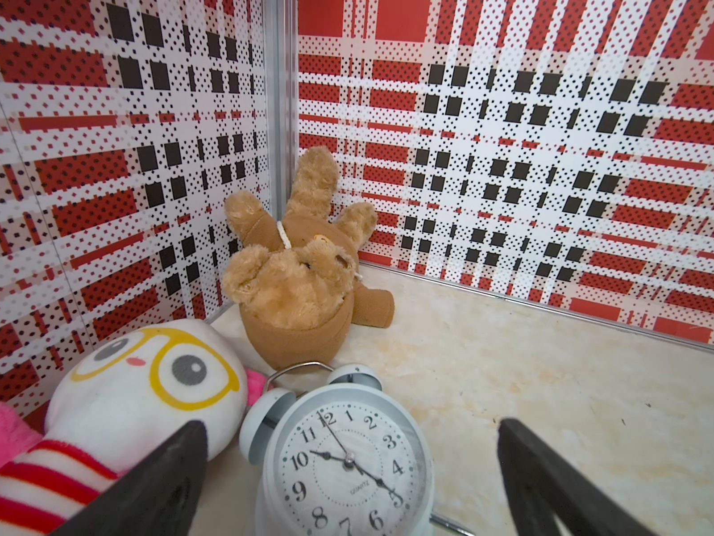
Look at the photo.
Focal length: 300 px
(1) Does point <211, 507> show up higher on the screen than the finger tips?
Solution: No.
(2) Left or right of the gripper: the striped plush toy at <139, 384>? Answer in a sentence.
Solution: For alignment with the striped plush toy at <139, 384>, the direction of travel is left.
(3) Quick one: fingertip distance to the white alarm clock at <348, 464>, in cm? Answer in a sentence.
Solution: The Euclidean distance from the gripper fingertips to the white alarm clock at <348, 464> is 11.0 cm.
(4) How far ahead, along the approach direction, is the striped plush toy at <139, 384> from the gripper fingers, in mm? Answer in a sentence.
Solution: The approach-axis offset between the TCP and the striped plush toy at <139, 384> is 71 mm.
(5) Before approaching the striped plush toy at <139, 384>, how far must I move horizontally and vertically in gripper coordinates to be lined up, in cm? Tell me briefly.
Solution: Shift 12.9 cm to the left and 5.6 cm down.
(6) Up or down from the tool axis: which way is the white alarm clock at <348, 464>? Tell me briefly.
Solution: Move the gripper down.
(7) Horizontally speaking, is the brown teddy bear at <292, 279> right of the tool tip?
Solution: No
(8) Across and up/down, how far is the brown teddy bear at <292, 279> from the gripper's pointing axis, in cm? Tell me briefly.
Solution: It's 5.0 cm to the left and 4.1 cm down.
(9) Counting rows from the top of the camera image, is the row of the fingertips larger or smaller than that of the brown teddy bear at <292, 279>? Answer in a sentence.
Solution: The row number is larger for the fingertips.
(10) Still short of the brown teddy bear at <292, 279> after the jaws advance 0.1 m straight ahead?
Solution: Yes
